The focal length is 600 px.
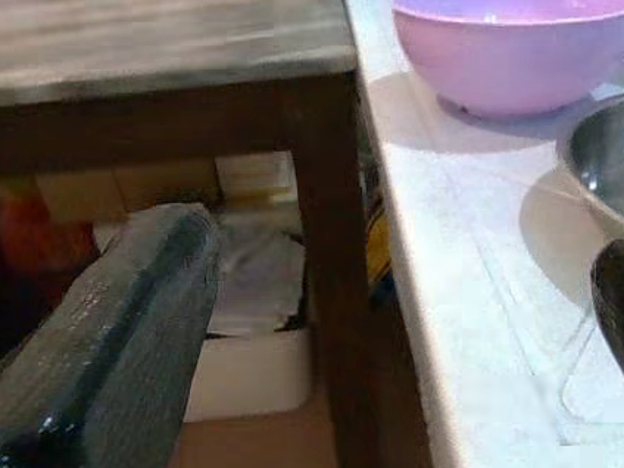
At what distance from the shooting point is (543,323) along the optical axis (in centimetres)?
19.1

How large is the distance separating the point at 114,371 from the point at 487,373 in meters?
0.136

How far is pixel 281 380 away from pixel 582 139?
0.831m

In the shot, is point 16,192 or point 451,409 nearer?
point 451,409

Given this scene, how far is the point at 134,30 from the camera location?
1.905 feet

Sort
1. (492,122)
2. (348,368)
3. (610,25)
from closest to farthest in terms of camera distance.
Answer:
(610,25), (492,122), (348,368)

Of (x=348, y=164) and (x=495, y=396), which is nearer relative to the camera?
(x=495, y=396)

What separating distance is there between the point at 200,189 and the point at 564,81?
2.800ft

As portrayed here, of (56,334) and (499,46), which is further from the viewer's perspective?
(499,46)

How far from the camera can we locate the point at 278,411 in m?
1.052

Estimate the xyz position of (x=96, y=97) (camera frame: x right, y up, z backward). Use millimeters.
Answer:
(-169, 108, -490)

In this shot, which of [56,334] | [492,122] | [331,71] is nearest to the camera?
[56,334]

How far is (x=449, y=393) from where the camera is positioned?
0.173m

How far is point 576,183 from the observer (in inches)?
8.08

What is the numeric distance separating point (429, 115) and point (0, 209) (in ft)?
3.171

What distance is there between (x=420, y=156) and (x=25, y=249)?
101.3 centimetres

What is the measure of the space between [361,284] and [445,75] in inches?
14.18

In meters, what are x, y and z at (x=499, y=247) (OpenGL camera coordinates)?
(0.073, -0.005, -0.229)

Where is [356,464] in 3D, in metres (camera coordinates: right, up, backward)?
(0.063, -0.313, -0.830)

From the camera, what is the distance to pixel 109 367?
6.4 cm

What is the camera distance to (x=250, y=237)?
1.032 meters

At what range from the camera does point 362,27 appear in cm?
52.7

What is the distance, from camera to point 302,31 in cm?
52.6
